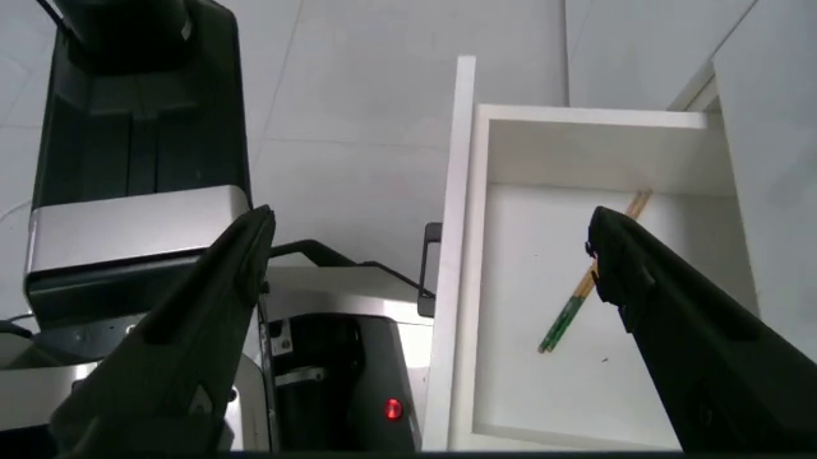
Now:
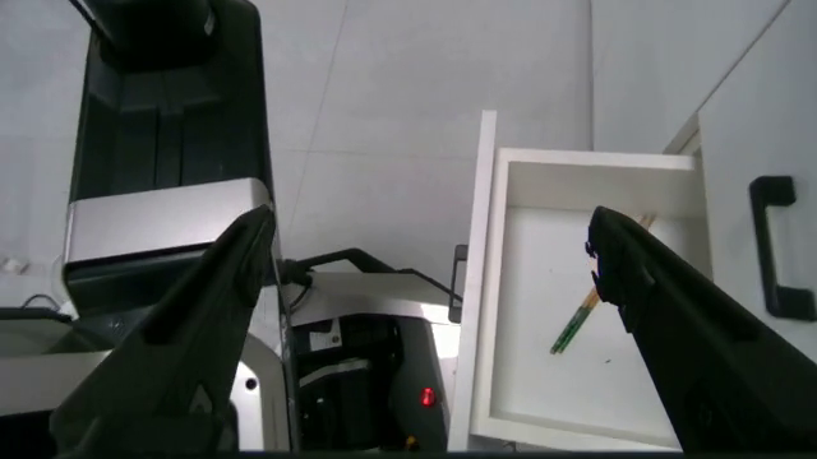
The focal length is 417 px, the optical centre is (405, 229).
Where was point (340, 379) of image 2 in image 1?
[286, 392]
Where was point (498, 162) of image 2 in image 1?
[477, 120]
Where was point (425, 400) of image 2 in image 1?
[391, 414]
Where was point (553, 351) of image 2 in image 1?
[541, 349]
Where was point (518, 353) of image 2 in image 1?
[501, 353]
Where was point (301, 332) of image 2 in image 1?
hidden
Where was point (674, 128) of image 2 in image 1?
[677, 84]
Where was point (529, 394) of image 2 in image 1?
[515, 402]
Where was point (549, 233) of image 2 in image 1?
[534, 213]
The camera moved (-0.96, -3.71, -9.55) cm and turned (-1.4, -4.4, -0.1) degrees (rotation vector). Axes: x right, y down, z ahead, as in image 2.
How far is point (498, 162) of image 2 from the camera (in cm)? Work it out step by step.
In image 1: (477, 120)
Lens distortion: small
Corrected for the turn = (477, 120) rotated by (1.4, 4.4, 0.1) degrees = (511, 107)
Parallax in y = 107 - 162 = -55 px
Pixels from centre = 107 - 229 = -122 px
Depth = (focal length * move down - pixels from centre * move ahead) / parallax = (417 * (-3.71) - (-122) * (-9.55)) / (-55) = (-1547.07 - 1165.1) / (-55) = -2712.17 / (-55) = 49.3 cm
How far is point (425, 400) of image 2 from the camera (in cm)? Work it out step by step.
In image 1: (391, 414)
Lens distortion: small
Corrected for the turn = (391, 414) rotated by (1.4, 4.4, 0.1) degrees = (423, 402)
Parallax in x = 423 - 425 = -2 px, too small to triangulate
Depth ≈ 65.7 cm
